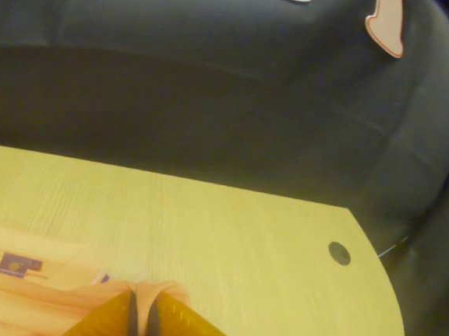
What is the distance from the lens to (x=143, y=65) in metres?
0.285

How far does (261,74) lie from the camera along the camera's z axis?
33.2 cm

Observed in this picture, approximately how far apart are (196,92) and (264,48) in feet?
0.408

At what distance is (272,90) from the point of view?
0.349 meters

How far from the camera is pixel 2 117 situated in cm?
24.9

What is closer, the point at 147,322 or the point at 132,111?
the point at 147,322

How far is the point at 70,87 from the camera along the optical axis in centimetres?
26.8

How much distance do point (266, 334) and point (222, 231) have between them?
0.502ft

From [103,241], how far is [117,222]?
3.3cm

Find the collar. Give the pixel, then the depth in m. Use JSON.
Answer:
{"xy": [15, 261], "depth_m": 0.140}

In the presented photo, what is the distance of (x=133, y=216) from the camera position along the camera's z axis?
26.3cm

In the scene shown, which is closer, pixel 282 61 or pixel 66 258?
pixel 66 258

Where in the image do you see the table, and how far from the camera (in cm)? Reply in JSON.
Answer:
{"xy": [233, 249], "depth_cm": 27.9}

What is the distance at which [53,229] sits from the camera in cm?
19.8

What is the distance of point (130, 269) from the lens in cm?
20.1

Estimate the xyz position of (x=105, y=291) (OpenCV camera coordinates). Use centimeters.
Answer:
(-8.5, 11.0, 15.5)

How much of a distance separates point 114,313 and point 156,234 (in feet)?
0.523

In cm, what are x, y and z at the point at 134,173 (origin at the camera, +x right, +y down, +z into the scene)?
(-12.6, 0.9, 33.3)

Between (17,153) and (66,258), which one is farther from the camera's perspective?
(17,153)
